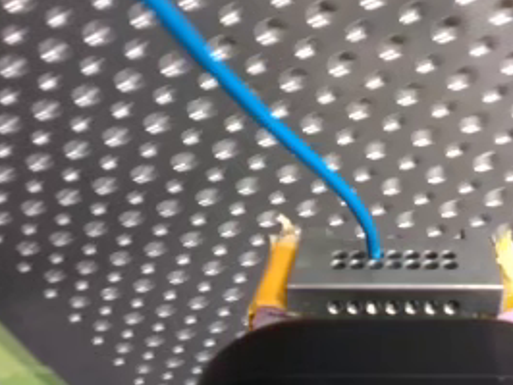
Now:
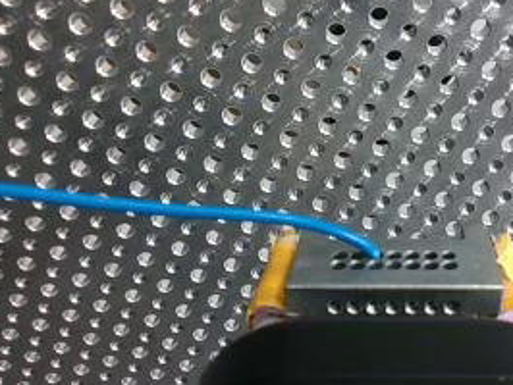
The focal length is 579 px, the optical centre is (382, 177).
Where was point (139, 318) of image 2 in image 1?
[407, 133]
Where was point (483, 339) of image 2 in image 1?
on the gripper
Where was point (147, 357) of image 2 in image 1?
[402, 194]
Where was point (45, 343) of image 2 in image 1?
[269, 168]
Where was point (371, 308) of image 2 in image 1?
moved
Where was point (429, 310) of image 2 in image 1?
moved
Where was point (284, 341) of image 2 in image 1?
on the gripper
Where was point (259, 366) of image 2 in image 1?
on the gripper
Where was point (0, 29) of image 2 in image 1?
out of view
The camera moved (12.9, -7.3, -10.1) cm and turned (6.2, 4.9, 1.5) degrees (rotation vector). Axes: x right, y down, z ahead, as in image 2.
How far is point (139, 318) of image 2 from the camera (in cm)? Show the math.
In image 1: (407, 133)
Lens distortion: small
With the camera's turn undone = (407, 133) rotated by (-6.2, -4.9, -1.5) degrees = (357, 196)
Shift in x = 357 - 139 = 218 px
Pixels from centre = 357 - 382 = -25 px
Depth = (focal length × move right - pixels from centre × move ahead) / shift = (579 × 12.9 - (-25) × (-10.1)) / 218 = (7469.1 - 252.5) / 218 = 7216.6 / 218 = 33.1 cm
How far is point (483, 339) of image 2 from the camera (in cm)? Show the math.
In image 1: it moves with the camera, so can't triangulate
Depth by eye ≈ 8.0 cm
